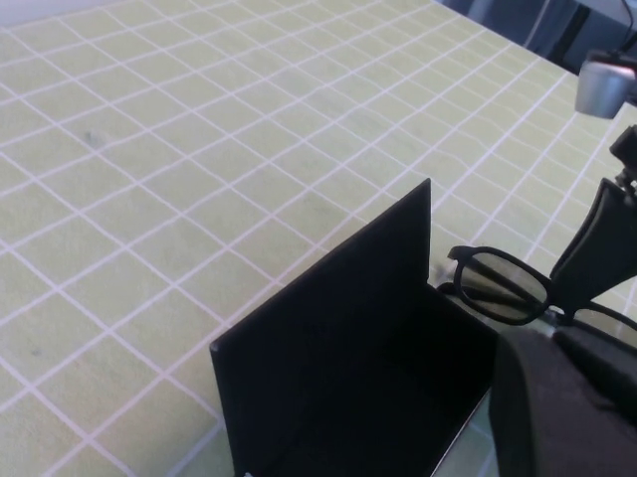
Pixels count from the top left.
**Question:** Assess if the case lid at column 333, row 318 is at a larger distance from the camera than the spot at pixel column 403, row 306. True or false?
**Answer:** False

**Question:** What depth does the camera see the spot at pixel column 538, row 72 at in centimeters?
**Answer:** Roughly 72.4 cm

**Question:** Is the spot at pixel column 144, row 388 nearer to the camera than the spot at pixel column 254, row 88, or the other way round?
**Answer:** The spot at pixel column 144, row 388

**Question:** Depth reading at the spot at pixel column 108, row 291 in centimeters?
**Answer:** Roughly 34.3 cm

